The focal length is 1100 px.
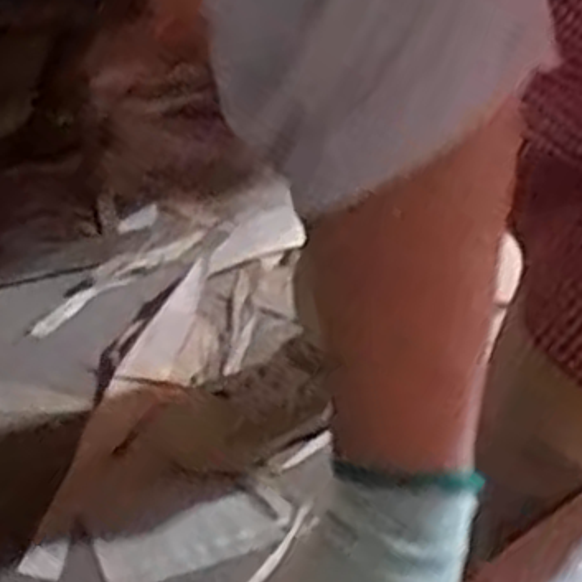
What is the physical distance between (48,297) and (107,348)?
3.82 inches

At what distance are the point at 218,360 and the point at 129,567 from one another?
279 millimetres

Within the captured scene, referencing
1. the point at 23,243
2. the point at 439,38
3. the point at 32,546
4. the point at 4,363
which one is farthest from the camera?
the point at 23,243

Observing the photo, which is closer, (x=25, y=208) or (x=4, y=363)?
(x=4, y=363)

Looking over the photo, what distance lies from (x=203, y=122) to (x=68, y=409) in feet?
1.566

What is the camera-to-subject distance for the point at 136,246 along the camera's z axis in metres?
1.340

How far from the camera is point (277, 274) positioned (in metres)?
1.312

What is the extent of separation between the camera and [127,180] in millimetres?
1373

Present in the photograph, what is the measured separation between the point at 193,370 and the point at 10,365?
0.193 meters

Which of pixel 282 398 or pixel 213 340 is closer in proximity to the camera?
pixel 282 398

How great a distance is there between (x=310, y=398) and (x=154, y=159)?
45.2 cm

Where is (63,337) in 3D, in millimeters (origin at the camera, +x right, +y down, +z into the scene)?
(-248, 50, 1192)

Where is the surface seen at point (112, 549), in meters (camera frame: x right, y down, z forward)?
(-0.165, 0.240, 0.994)

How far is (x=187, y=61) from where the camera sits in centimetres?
147.4

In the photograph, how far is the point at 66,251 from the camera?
4.222 ft

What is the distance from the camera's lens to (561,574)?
0.537m

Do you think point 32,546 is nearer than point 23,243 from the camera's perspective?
Yes

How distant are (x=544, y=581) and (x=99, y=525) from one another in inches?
22.67

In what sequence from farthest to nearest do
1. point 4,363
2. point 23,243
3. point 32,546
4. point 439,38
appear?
point 23,243
point 4,363
point 32,546
point 439,38

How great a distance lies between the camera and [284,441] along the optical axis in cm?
110.8

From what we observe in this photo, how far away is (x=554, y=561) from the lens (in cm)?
54.3

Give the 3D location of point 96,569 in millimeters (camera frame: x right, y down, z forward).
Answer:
(-177, 253, 973)

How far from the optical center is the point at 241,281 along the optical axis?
129.3 cm
